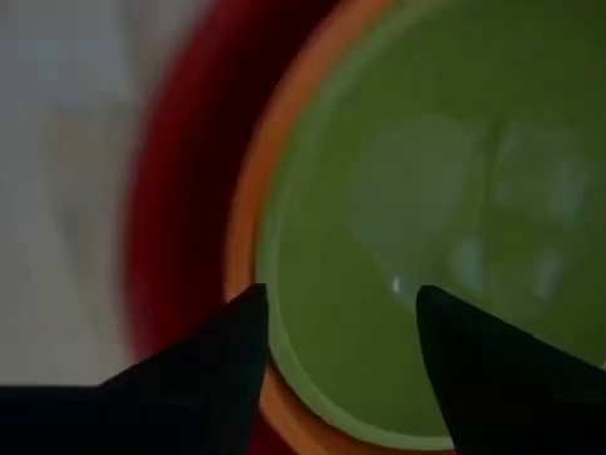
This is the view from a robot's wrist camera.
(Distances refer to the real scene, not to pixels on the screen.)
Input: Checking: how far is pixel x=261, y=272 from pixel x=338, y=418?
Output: Approximately 3.1 in.
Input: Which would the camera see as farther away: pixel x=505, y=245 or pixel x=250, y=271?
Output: Pixel x=505, y=245.
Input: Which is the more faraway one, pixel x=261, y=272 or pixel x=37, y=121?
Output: Pixel x=37, y=121.
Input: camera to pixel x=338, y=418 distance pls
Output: Approximately 6.8 in.
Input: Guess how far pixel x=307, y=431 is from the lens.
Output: Approximately 6.3 in.
